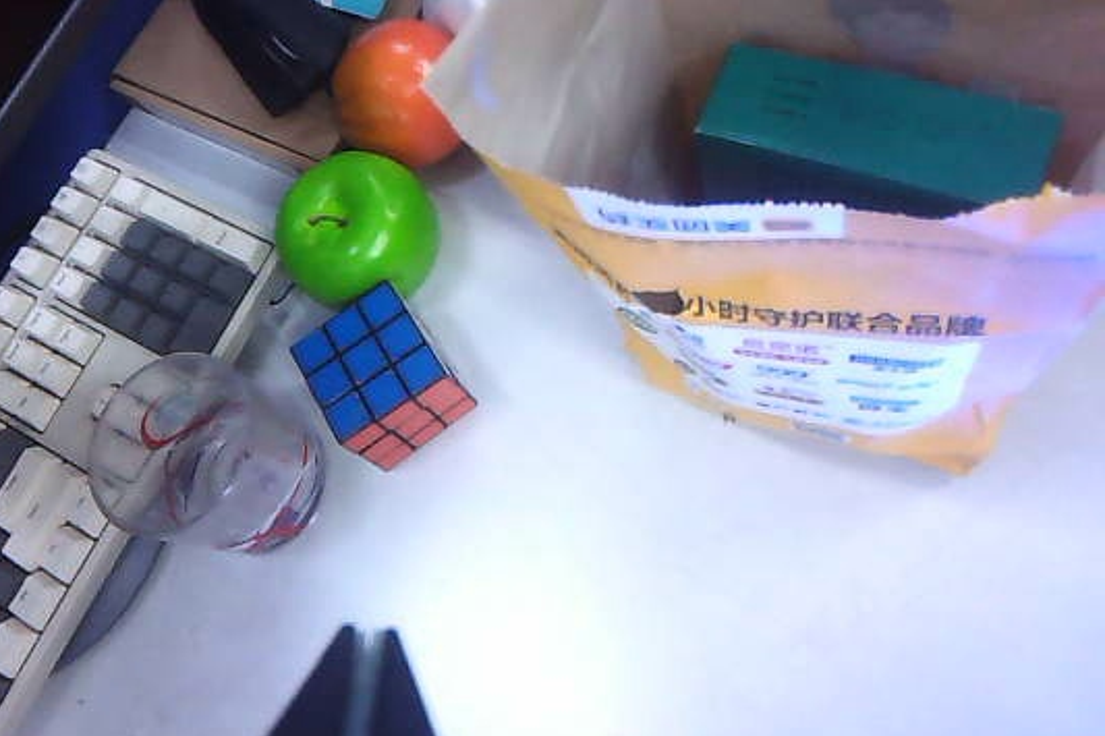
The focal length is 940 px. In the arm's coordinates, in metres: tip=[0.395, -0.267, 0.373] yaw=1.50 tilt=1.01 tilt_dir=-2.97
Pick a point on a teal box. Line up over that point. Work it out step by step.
Teal box: at (877, 129)
Spot straight below the gripper: (726, 722)
Offset right in the picture ≈ 0.081 m
Offset up in the picture ≈ 0.171 m
Picture right, in the arm's axes = (cos(yaw), sin(yaw)) = (cos(1.50), sin(1.50)) = (0.071, 0.997)
Picture up, in the arm's axes = (-sin(yaw), cos(yaw)) = (-0.997, 0.071)
Move = offset right × picture right + offset up × picture up = 0.081 × (0.071, 0.997) + 0.171 × (-0.997, 0.071) = (-0.165, 0.093) m
Goal = tip + move = (0.395, -0.267) + (-0.165, 0.093) = (0.230, -0.174) m
Length of the move = √((-0.165)² + 0.093²) = 0.189 m
Lined up already (within 0.02 m)? 0.189 ≥ 0.02, so no
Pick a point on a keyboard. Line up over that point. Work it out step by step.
Keyboard: at (5, 453)
Spot straight below the gripper: (726, 722)
Offset right in the picture ≈ -0.332 m
Offset up in the picture ≈ 0.115 m
Picture right, in the arm's axes = (cos(yaw), sin(yaw)) = (cos(1.50), sin(1.50)) = (0.071, 0.997)
Picture up, in the arm's axes = (-sin(yaw), cos(yaw)) = (-0.997, 0.071)
Move = offset right × picture right + offset up × picture up = -0.332 × (0.071, 0.997) + 0.115 × (-0.997, 0.071) = (-0.138, -0.323) m
Goal = tip + move = (0.395, -0.267) + (-0.138, -0.323) = (0.257, -0.590) m
Length of the move = √((-0.138)² + (-0.323)²) = 0.351 m
Lined up already (within 0.02 m)? 0.351 ≥ 0.02, so no
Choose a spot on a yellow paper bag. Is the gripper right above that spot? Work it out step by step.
Yellow paper bag: at (813, 336)
Spot straight below the gripper: (726, 722)
Offset right in the picture ≈ 0.051 m
Offset up in the picture ≈ 0.087 m
Picture right, in the arm's axes = (cos(yaw), sin(yaw)) = (cos(1.50), sin(1.50)) = (0.071, 0.997)
Picture up, in the arm's axes = (-sin(yaw), cos(yaw)) = (-0.997, 0.071)
Move = offset right × picture right + offset up × picture up = 0.051 × (0.071, 0.997) + 0.087 × (-0.997, 0.071) = (-0.083, 0.057) m
Goal = tip + move = (0.395, -0.267) + (-0.083, 0.057) = (0.312, -0.210) m
Length of the move = √((-0.083)² + 0.057²) = 0.101 m
Lined up (within 0.02 m)? 0.101 ≥ 0.02, so no
